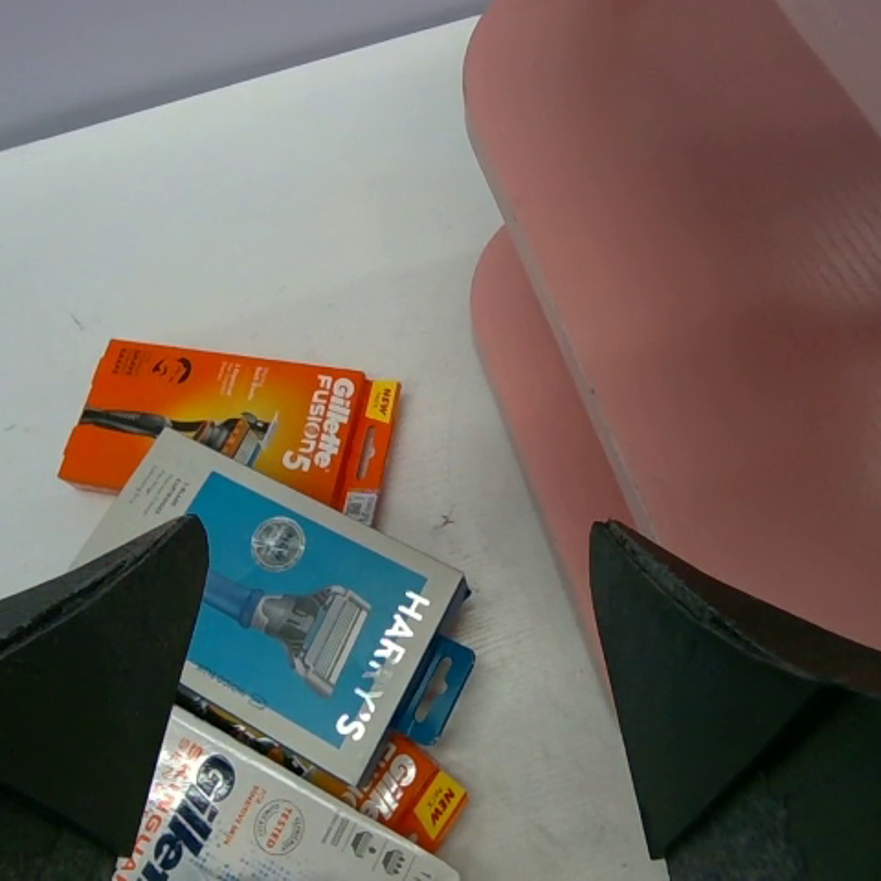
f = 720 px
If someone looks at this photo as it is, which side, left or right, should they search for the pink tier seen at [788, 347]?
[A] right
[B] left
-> [A]
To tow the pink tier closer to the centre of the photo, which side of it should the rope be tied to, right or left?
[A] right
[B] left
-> [B]
